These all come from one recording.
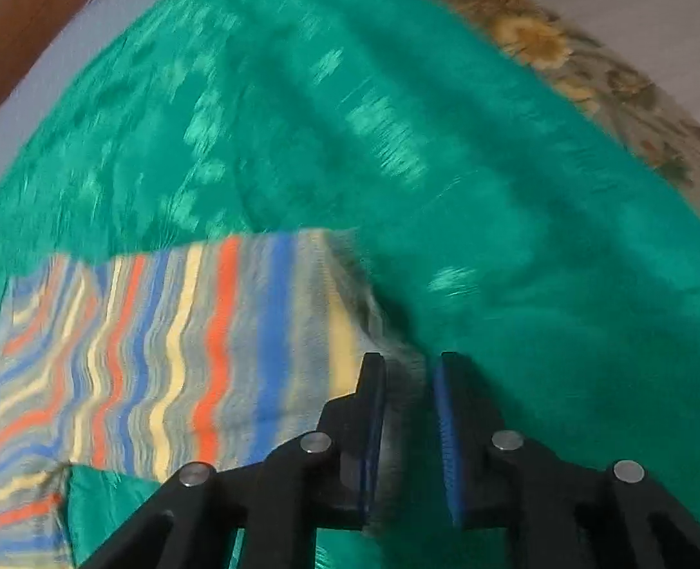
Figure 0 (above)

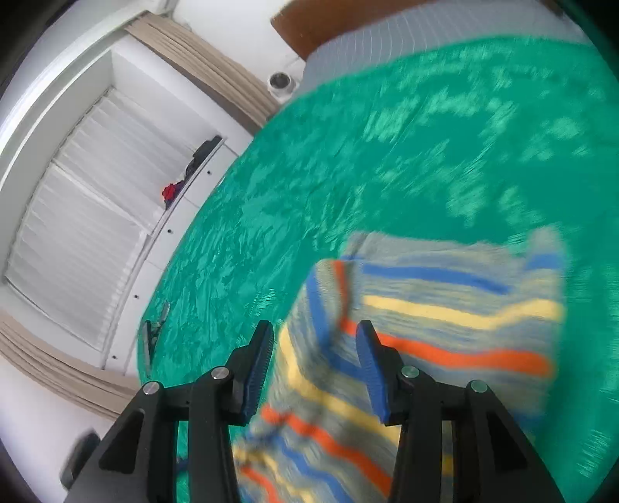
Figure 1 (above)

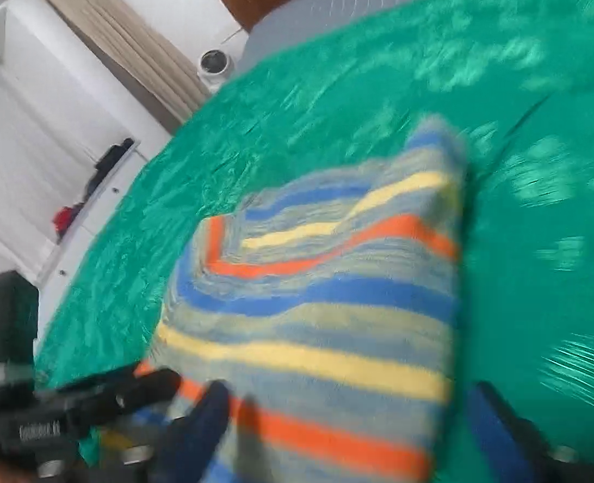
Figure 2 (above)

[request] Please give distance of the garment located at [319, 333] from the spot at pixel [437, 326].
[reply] 1.6 in
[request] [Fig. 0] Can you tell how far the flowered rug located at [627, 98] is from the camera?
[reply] 27.2 in
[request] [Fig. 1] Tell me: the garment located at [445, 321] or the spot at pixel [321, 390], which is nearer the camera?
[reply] the garment located at [445, 321]
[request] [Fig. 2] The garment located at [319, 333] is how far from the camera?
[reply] 4.3 in
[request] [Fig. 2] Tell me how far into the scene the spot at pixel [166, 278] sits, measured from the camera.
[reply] 11.9 in
